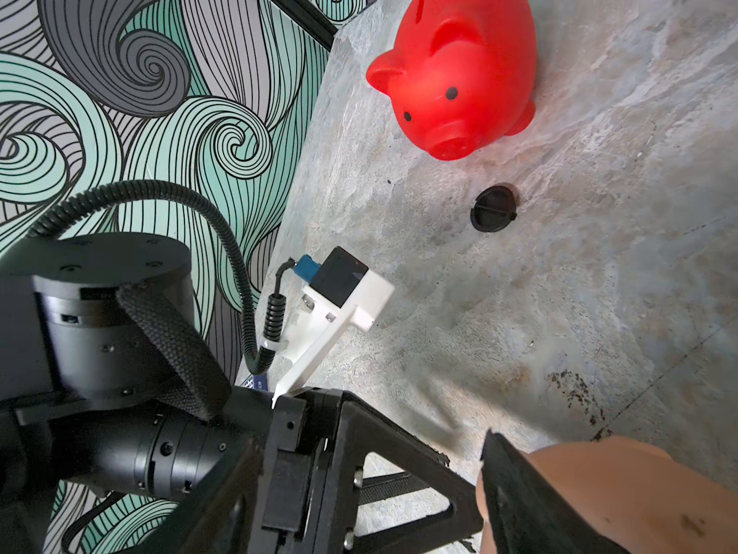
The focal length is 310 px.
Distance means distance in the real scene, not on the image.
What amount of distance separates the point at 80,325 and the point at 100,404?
0.035 meters

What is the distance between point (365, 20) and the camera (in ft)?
1.647

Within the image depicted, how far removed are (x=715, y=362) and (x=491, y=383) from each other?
0.352ft

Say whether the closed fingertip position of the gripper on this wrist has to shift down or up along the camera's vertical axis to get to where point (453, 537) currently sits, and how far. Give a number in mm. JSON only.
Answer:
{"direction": "down", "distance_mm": 61}

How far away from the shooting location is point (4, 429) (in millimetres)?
119

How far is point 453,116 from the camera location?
211mm

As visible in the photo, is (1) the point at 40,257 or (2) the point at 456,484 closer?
(1) the point at 40,257

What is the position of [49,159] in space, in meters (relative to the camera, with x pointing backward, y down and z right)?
(-0.409, -0.148, -0.433)

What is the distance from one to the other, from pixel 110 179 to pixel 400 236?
44.6cm

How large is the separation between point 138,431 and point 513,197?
0.266 m

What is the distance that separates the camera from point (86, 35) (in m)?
0.410

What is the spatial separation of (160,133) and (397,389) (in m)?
0.508

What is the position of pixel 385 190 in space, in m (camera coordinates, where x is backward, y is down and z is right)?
(-0.350, -0.091, 0.019)

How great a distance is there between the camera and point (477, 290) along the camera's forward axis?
0.793 feet

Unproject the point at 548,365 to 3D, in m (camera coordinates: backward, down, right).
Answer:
(-0.196, 0.051, 0.111)

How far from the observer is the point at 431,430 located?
0.239 metres

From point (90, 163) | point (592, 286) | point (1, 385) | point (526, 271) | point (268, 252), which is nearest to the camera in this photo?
point (1, 385)

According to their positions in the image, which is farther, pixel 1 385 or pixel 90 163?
pixel 90 163

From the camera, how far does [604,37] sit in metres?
0.222

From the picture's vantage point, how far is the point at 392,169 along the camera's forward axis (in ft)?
1.152

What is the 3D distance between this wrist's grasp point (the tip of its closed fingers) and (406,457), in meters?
0.059

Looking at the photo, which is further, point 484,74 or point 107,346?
point 484,74

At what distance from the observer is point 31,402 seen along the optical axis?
12.2 cm

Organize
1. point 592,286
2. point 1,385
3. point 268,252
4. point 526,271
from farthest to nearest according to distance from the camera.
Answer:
point 268,252
point 526,271
point 592,286
point 1,385

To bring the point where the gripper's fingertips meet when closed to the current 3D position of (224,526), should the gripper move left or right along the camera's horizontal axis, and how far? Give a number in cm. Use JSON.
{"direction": "left", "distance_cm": 3.6}

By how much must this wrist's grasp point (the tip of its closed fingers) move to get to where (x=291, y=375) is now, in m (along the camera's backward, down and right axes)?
(-0.064, -0.003, -0.039)

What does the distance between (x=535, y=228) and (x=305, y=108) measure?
1.756 feet
